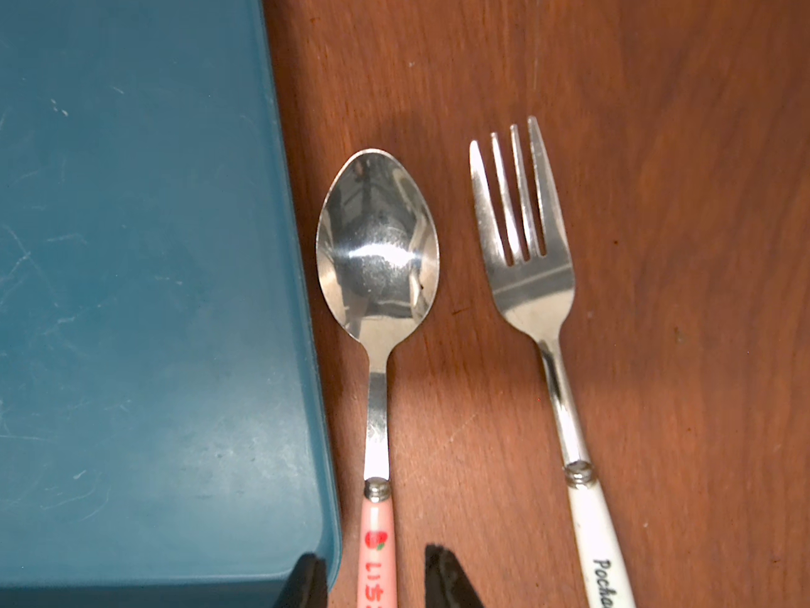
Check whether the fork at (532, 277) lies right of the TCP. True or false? true
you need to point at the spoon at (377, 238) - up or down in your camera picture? up
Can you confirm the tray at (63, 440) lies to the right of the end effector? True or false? false
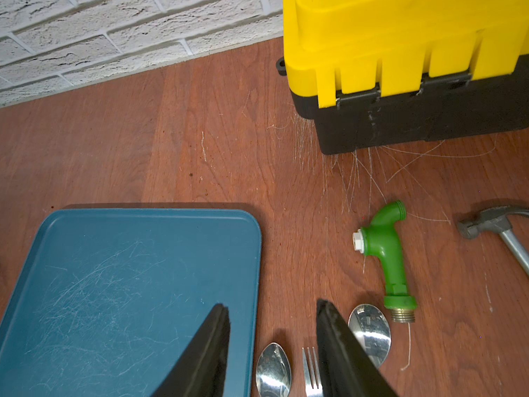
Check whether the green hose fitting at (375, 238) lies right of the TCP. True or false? true
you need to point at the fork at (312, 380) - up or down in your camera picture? down
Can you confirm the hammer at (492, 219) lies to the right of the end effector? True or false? true
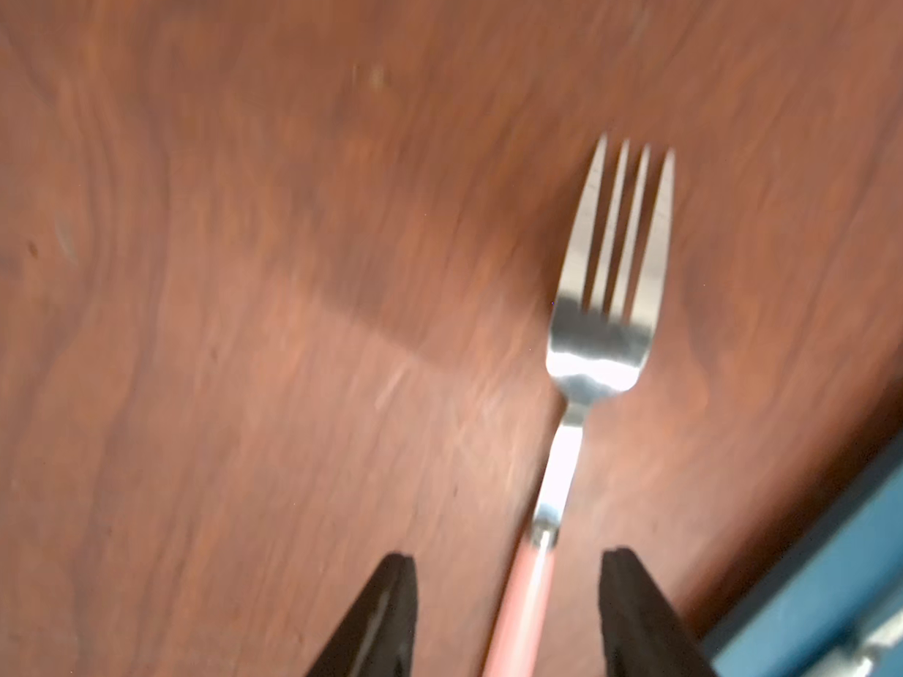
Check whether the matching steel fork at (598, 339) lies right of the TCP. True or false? true
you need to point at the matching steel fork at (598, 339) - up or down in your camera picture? up
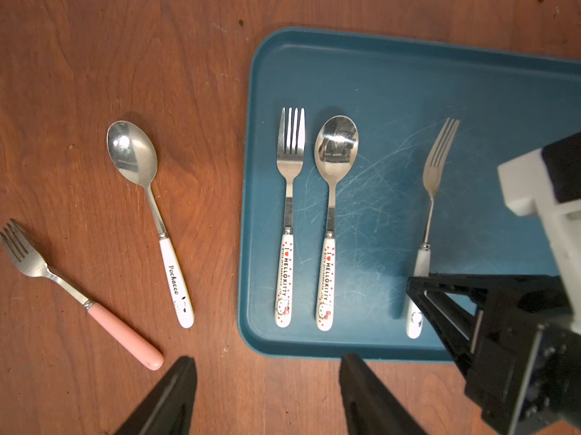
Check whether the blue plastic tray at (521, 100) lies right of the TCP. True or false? true
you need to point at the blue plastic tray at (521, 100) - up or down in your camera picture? up
